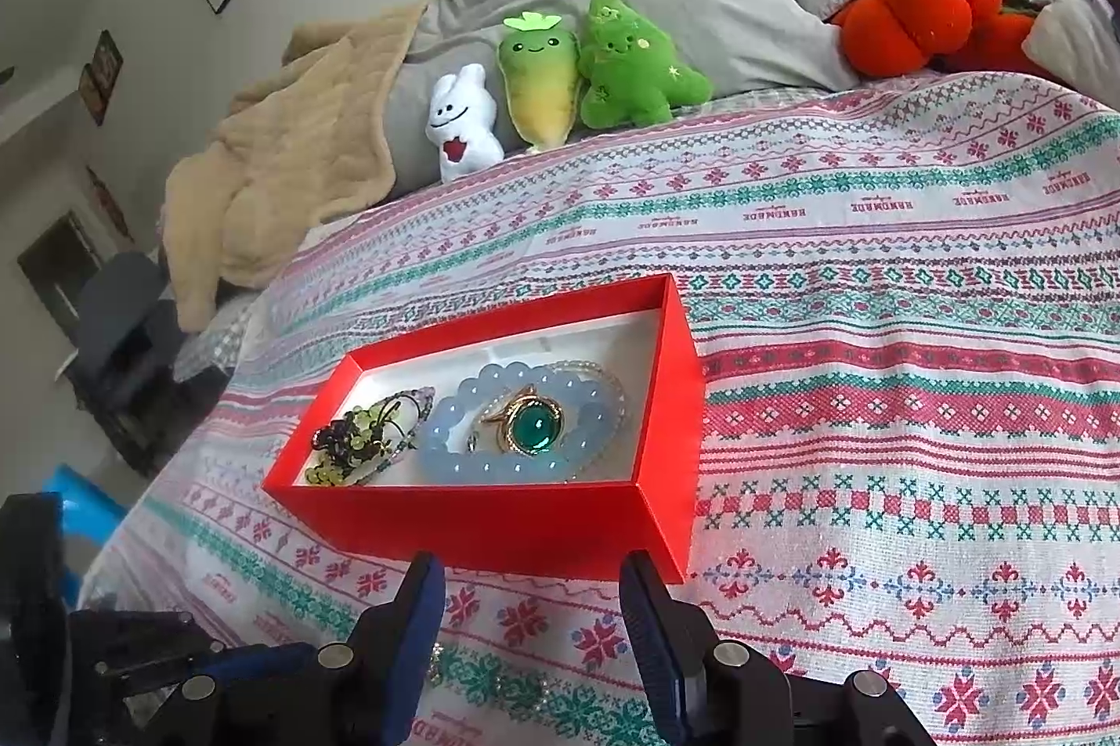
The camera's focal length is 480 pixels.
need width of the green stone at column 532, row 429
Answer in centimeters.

approximately 1.7 centimeters

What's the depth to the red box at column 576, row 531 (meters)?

approximately 0.134 meters

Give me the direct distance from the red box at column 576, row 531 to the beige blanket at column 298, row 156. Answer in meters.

approximately 1.043 meters

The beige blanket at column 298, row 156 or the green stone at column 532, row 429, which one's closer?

the green stone

